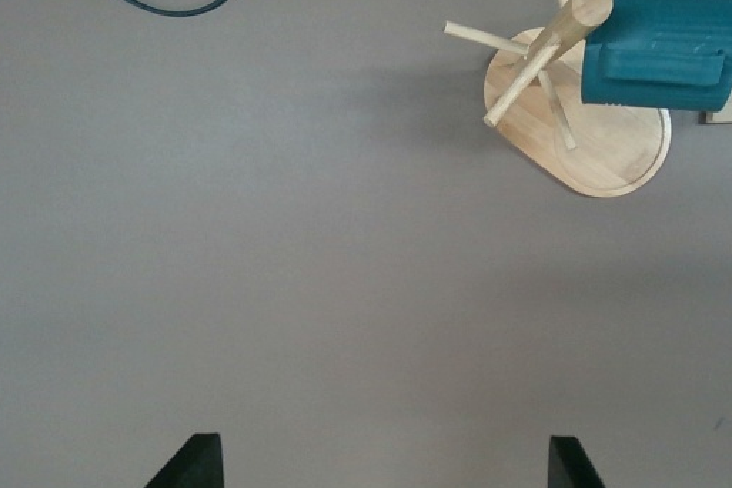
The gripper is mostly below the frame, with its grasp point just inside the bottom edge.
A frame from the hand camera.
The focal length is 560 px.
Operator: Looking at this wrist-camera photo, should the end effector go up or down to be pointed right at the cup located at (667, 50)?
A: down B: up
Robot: B
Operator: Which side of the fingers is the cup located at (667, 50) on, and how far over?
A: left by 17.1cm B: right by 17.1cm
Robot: B
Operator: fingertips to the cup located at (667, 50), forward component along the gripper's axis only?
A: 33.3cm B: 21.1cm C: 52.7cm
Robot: B
